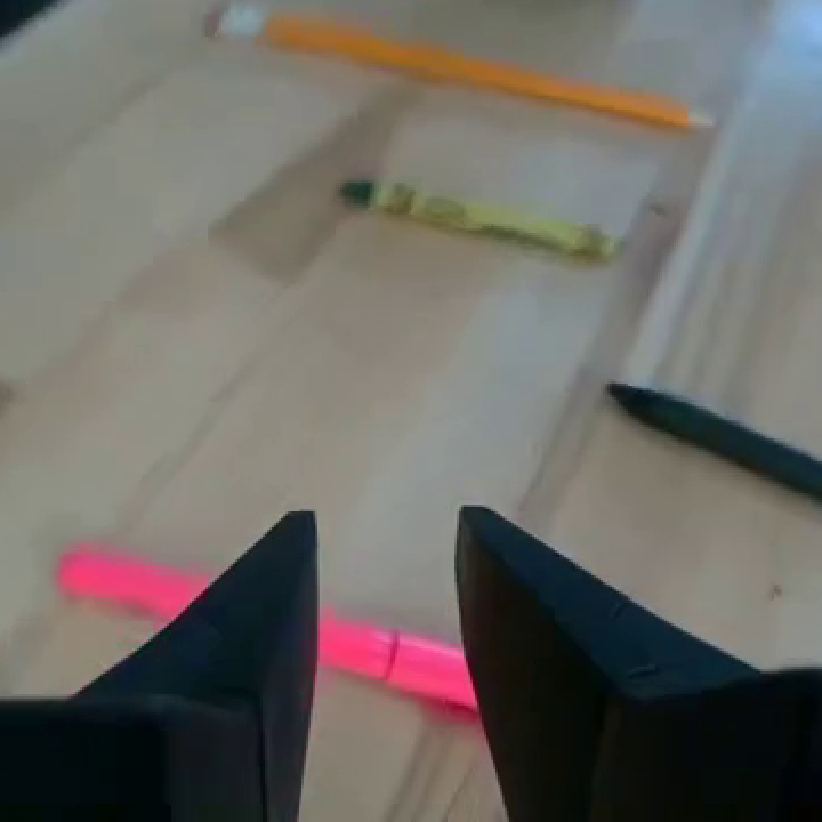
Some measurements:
**Question:** From the end effector's own viewpoint, up or down to point at the pink pen @ (414, 663)?
**Answer:** Should be down.

**Question:** how far should the hand go to the side and up or down to be in front of the green-yellow crayon
Report lengths in millimeters.
**Answer:** 40 mm right and 33 mm up to line up with the green-yellow crayon.

**Question:** Is the separation between the black pen @ (672, 414) and the tool tip below 200 mm? Return a boolean.
**Answer:** true

**Question:** Does aligning the hand with the pink pen @ (414, 663) involve moving right? Return a boolean.
**Answer:** true

